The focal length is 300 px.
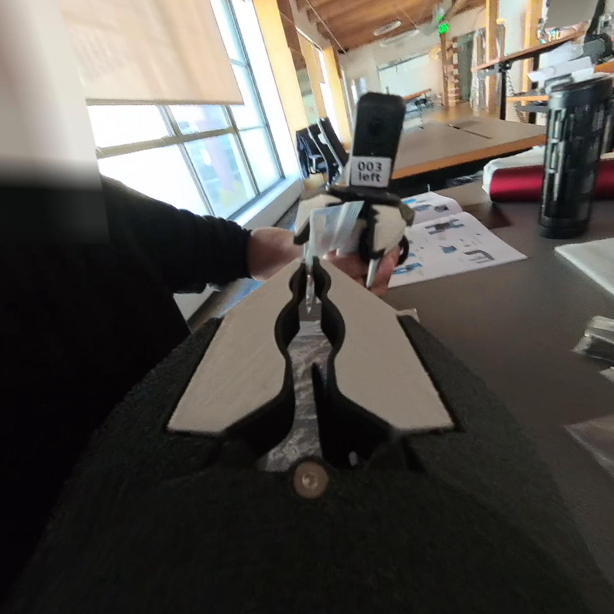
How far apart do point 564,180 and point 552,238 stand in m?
0.078

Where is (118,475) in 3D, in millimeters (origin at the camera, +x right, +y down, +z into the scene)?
(-35, 31, 59)

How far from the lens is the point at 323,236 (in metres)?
0.147

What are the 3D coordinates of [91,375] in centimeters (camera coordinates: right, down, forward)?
(-20.9, 6.6, 30.1)

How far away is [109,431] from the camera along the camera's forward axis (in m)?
0.066

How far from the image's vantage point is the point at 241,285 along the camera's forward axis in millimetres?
2595

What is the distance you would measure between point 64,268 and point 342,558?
0.356m

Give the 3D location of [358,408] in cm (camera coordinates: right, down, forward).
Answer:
(1.2, 2.3, 6.9)

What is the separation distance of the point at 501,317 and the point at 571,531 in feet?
0.992

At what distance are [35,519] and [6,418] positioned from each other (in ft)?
0.277

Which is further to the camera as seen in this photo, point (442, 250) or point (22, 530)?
point (442, 250)

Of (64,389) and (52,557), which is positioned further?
(64,389)

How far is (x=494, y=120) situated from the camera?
141.2 centimetres

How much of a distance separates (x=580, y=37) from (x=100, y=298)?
448.0 centimetres

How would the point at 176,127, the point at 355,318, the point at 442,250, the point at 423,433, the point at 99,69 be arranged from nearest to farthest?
the point at 423,433 → the point at 355,318 → the point at 442,250 → the point at 99,69 → the point at 176,127

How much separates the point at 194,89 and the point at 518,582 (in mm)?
3259

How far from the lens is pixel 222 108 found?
3.365 meters

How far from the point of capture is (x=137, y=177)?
2.185 meters

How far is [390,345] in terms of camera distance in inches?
3.32

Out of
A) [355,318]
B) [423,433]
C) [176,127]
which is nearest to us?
[423,433]

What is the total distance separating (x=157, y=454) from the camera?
62 mm

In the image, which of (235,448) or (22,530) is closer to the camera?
(235,448)

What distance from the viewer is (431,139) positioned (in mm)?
1455
